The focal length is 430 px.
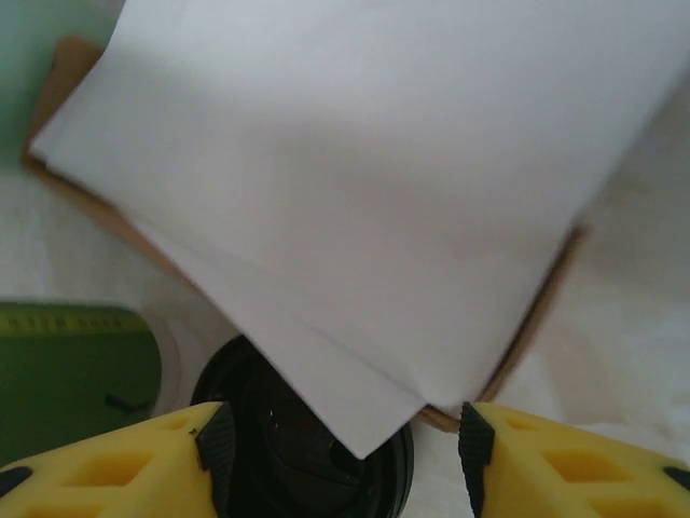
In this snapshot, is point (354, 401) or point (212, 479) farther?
point (354, 401)

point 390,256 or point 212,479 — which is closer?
point 212,479

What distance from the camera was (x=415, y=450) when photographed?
168 millimetres

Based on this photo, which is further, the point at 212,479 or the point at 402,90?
the point at 402,90

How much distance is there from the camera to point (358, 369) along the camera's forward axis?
0.119 m

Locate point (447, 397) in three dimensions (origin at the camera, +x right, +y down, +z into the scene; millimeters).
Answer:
(27, 35, 112)

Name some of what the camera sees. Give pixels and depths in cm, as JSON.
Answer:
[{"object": "napkins", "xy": [377, 183], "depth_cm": 13.0}]

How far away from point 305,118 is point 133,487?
11.7 cm

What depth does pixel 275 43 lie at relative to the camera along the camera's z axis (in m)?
0.150

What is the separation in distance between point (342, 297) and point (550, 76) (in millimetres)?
84

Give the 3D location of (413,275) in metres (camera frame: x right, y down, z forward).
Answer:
(0.020, 0.004, 0.123)

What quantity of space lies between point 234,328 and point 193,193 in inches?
2.87

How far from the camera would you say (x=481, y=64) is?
120 millimetres

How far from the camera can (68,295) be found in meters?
0.251

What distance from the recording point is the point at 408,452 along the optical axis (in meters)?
0.142

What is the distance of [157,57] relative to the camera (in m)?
0.172

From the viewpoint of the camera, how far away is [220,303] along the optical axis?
13.5 cm

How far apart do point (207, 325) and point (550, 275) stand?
6.29 inches
